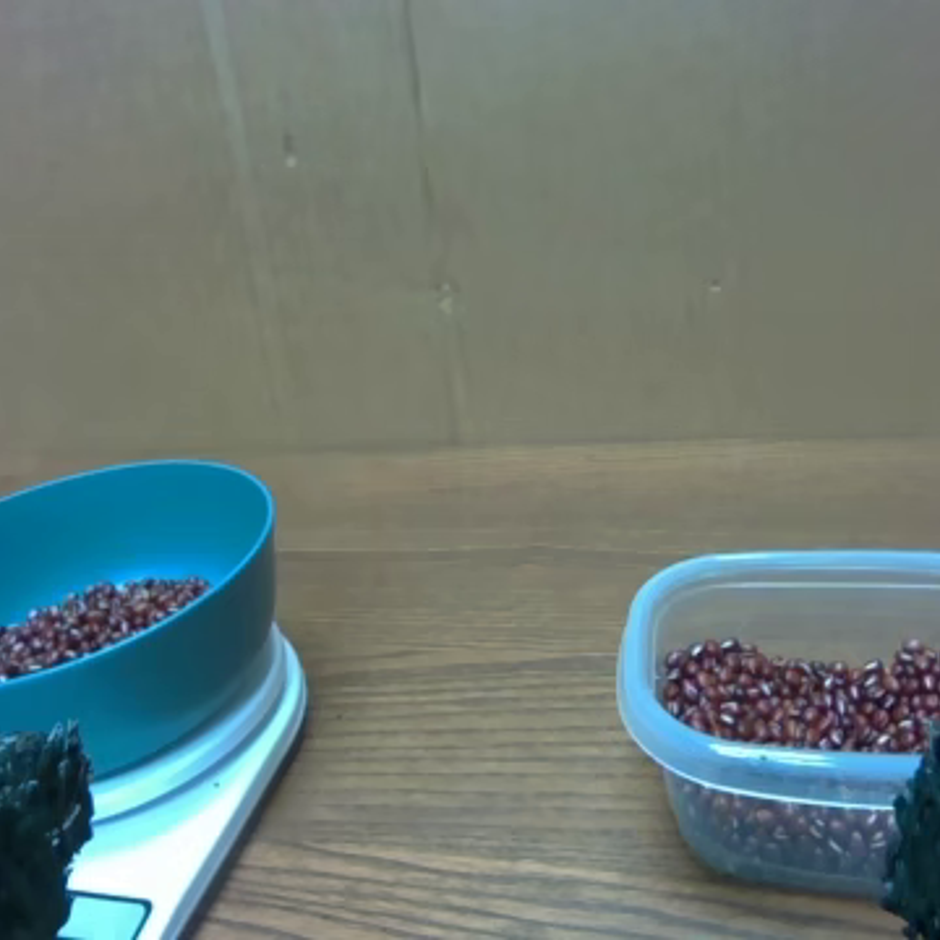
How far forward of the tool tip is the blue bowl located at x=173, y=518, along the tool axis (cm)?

Around 29.0 centimeters

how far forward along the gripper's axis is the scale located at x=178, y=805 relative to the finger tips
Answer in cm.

Around 16.1 centimeters

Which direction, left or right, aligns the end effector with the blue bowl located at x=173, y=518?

Left

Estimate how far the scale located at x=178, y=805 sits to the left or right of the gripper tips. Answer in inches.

4.8 inches left

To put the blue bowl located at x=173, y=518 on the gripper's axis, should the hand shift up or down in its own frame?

Down

